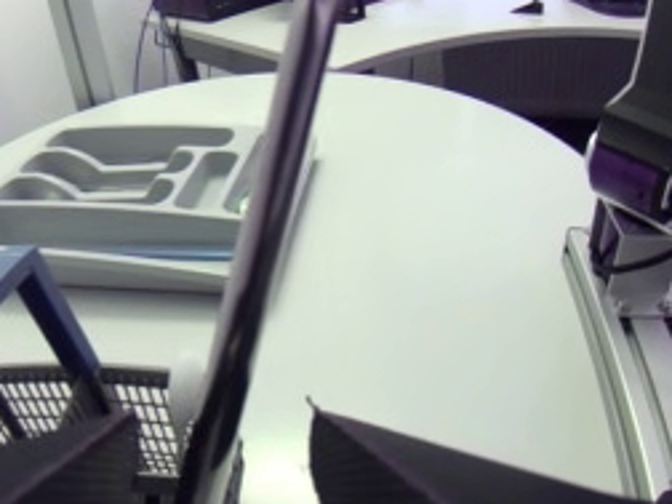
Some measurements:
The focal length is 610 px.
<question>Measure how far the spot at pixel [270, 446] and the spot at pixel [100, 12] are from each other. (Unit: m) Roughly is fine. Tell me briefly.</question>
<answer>Roughly 1.30 m in a straight line.</answer>
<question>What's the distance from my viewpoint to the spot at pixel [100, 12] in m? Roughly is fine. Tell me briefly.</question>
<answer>Roughly 1.33 m from the viewpoint.</answer>
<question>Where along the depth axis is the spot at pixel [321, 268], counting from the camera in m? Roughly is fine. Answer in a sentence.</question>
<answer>The depth is 0.56 m.</answer>
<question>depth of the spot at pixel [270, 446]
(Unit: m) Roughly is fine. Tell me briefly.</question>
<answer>Close to 0.40 m.</answer>
